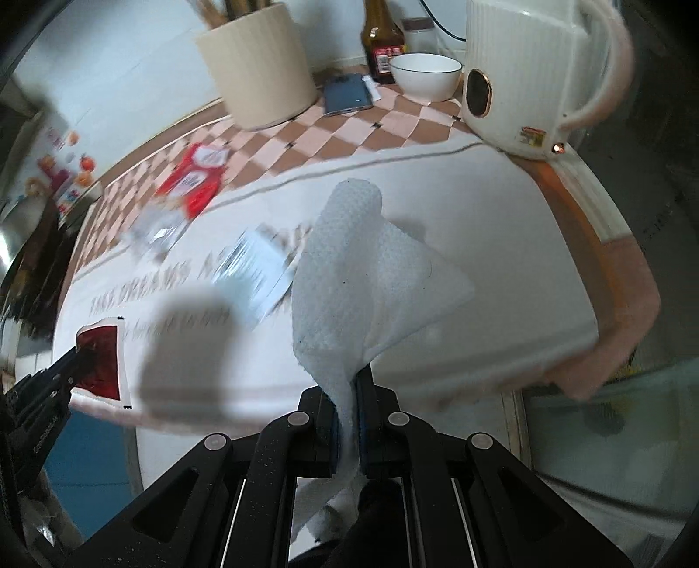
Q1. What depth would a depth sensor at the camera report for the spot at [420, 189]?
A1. That's 9.9 in.

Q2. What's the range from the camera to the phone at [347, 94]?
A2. Close to 13.9 in.

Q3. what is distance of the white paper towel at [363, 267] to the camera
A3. I'd say 4.6 in.

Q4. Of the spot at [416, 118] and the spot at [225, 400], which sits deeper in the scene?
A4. The farther one is the spot at [416, 118].

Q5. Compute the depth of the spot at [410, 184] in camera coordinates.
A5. 10.1 in or so.

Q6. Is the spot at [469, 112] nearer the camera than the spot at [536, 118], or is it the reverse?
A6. It looks like the spot at [536, 118] is nearer.

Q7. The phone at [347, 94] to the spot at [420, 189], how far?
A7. It comes to 9.6 in.

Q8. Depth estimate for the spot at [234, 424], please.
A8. The depth is 7.9 in.

